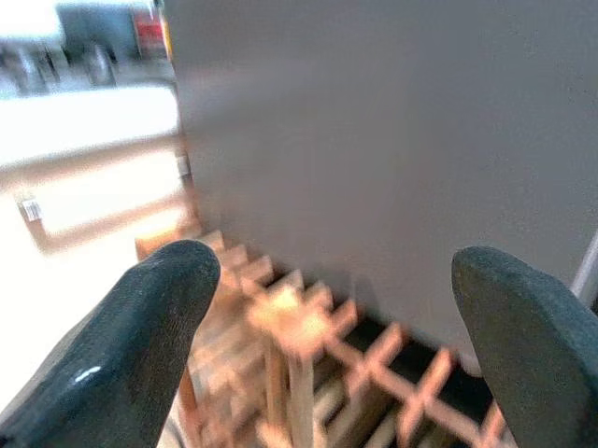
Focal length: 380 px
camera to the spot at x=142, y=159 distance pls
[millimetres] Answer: 451 millimetres
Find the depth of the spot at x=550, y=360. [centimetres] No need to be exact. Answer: 6 centimetres
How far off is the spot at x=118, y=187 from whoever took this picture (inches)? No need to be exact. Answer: 17 inches
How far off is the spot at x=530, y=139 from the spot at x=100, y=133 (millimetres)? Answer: 394 millimetres
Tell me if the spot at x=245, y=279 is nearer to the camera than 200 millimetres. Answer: No
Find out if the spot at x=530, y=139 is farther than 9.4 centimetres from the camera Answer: Yes
